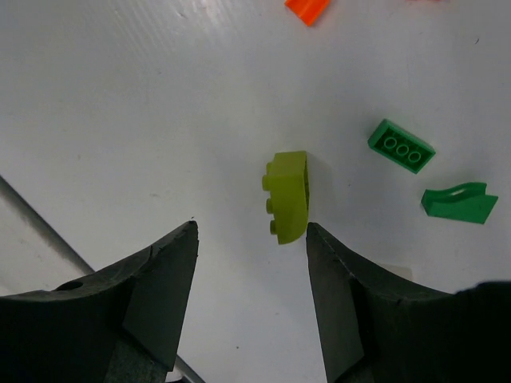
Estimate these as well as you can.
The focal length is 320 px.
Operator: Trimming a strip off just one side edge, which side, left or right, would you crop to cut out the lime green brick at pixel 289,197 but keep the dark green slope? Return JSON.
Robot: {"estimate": "left"}
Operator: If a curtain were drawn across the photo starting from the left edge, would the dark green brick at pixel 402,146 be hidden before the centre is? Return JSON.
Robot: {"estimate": "no"}
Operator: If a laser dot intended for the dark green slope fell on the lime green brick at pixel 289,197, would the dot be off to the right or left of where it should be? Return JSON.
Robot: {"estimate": "left"}
